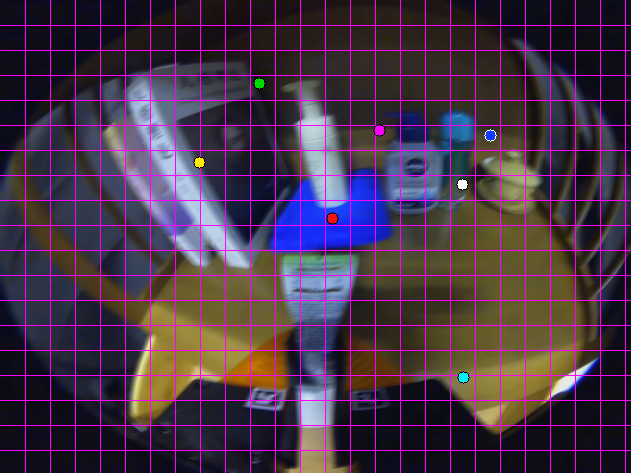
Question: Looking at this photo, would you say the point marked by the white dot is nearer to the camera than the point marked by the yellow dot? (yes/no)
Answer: no

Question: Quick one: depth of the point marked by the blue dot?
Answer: 207 millimeters, roughly.

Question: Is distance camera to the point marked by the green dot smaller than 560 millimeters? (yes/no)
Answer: yes

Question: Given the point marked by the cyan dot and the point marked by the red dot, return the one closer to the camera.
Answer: That would be the point marked by the cyan dot.

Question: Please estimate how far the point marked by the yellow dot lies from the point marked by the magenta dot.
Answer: It's about 240 millimeters.

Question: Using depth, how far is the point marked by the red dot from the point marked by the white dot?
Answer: The distance is about 160 millimeters.

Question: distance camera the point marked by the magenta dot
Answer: Close to 271 millimeters.

